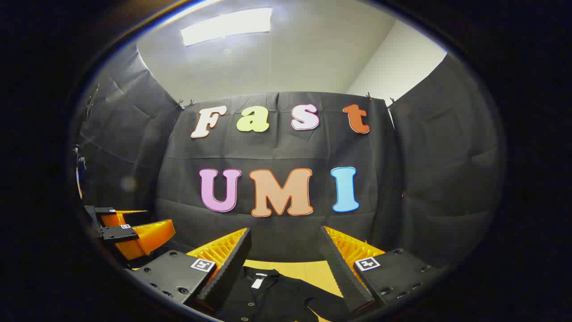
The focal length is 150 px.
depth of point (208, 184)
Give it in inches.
33.0 in
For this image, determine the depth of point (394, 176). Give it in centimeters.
80.4 cm
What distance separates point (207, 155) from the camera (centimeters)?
88.9 cm
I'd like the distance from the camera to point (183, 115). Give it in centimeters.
98.7 cm
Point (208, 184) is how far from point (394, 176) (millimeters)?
1237 mm
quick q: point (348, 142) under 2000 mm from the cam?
Yes
